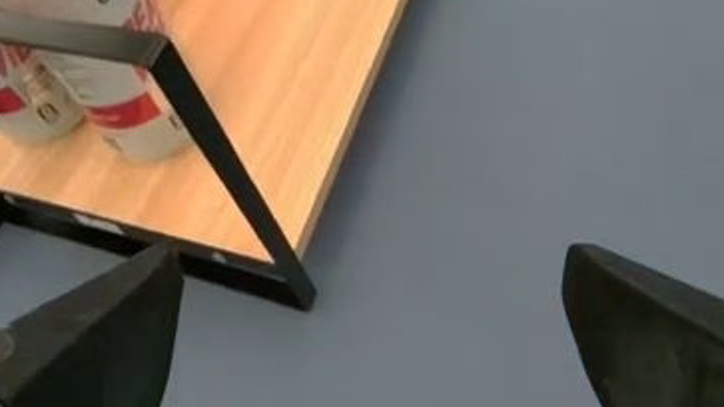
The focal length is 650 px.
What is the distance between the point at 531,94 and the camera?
36.1cm

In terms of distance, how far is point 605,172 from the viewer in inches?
12.93

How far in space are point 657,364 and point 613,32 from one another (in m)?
0.33

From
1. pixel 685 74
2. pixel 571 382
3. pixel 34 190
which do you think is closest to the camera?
pixel 571 382

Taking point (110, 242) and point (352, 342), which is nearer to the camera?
point (352, 342)

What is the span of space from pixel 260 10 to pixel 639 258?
0.24 meters

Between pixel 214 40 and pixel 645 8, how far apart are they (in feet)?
0.82

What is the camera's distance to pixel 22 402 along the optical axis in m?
0.06

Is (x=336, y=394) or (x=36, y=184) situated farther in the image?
(x=36, y=184)

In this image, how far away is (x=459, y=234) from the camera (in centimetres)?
32.1

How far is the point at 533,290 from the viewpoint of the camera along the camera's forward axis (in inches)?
11.81

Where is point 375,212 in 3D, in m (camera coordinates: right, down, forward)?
(0.006, 0.004, 0.335)

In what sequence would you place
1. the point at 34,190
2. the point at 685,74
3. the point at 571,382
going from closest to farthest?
the point at 571,382
the point at 34,190
the point at 685,74

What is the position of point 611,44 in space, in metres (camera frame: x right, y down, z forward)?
(0.140, -0.090, 0.372)

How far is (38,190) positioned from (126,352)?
27.3 cm

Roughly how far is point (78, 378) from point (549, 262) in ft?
0.86

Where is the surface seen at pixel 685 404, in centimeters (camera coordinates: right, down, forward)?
(3.9, 2.4, 8.2)

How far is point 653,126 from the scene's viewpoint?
33.9 cm

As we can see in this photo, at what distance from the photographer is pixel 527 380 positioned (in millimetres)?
279

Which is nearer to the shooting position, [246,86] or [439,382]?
[439,382]

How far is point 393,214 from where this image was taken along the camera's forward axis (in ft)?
1.09

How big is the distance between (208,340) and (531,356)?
147 millimetres

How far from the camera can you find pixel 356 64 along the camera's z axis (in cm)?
33.2
